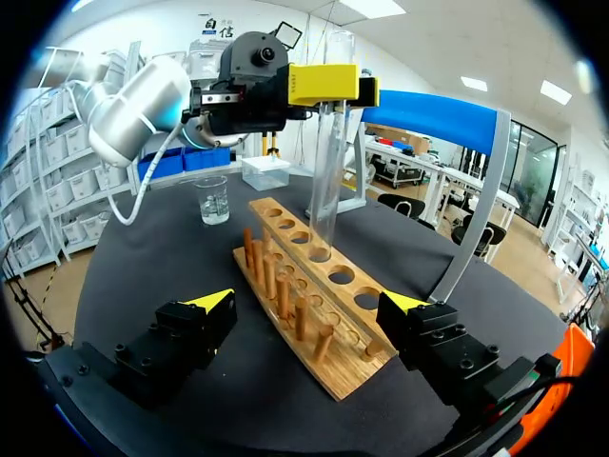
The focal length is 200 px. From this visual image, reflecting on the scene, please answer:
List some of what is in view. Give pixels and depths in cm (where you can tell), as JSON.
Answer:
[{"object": "small beaker", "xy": [211, 200]}, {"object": "wooden rack", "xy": [328, 366], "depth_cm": 14.7}, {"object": "white tip box", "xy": [265, 171], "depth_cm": 50.7}, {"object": "clear glass test tube", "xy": [325, 143]}]

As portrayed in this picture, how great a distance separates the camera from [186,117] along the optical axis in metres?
0.16

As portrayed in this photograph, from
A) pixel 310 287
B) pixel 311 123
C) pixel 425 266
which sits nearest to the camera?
pixel 310 287

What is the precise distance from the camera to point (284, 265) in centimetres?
26.6

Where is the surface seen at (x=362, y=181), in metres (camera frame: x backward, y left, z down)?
(-0.449, -0.124, -0.095)

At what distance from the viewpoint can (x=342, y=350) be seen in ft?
0.53

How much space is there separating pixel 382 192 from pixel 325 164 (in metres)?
2.43

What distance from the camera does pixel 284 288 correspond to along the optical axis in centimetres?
16.8

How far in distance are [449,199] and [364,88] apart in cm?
331.4

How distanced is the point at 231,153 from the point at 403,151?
1.64 meters

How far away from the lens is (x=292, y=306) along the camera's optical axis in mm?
208

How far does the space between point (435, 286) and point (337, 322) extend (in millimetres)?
176

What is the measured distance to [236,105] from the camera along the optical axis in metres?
0.14

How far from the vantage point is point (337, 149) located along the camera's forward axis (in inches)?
4.95

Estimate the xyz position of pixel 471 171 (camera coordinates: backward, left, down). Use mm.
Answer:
(-2165, -2397, -740)

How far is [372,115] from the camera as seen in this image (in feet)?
0.94

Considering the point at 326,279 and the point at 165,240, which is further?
the point at 165,240

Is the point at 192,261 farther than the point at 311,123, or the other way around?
the point at 311,123
